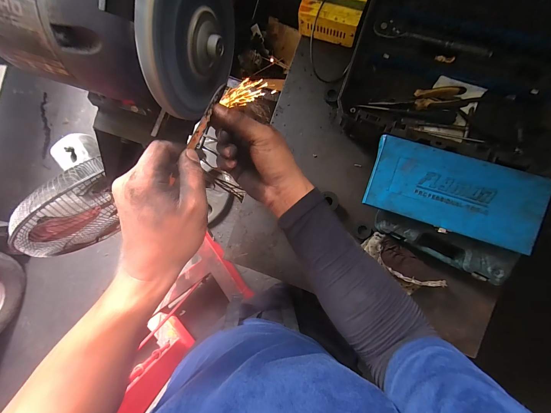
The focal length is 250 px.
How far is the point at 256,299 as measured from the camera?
846 millimetres

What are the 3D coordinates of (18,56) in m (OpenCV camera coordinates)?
(-0.248, -0.145, 0.242)

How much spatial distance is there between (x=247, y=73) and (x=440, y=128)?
0.831 meters

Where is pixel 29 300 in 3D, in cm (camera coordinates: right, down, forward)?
(-159.9, 61.1, 162.8)

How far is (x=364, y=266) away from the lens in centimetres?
32.4

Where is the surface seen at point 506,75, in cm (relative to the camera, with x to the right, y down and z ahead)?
(49.7, -28.2, 54.0)

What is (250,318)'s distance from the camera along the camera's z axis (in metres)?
0.560

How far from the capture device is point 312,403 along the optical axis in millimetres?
232

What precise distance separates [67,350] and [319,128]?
592 millimetres

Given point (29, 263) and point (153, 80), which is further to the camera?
point (29, 263)

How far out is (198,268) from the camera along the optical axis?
1.287m

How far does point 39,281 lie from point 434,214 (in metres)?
2.269

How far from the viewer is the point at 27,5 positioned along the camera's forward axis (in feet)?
0.648

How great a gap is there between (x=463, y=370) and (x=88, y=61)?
1.458 ft

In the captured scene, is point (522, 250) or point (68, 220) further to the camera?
point (68, 220)

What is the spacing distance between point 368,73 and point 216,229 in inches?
43.97

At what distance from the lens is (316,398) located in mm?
236

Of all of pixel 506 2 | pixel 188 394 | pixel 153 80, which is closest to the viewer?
pixel 153 80

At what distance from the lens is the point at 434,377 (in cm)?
23.0

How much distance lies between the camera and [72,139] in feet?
2.254

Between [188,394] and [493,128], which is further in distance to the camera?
[493,128]

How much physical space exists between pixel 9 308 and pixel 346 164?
215.6 centimetres

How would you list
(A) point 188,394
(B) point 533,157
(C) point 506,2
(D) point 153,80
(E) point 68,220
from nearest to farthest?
(D) point 153,80 → (A) point 188,394 → (C) point 506,2 → (B) point 533,157 → (E) point 68,220
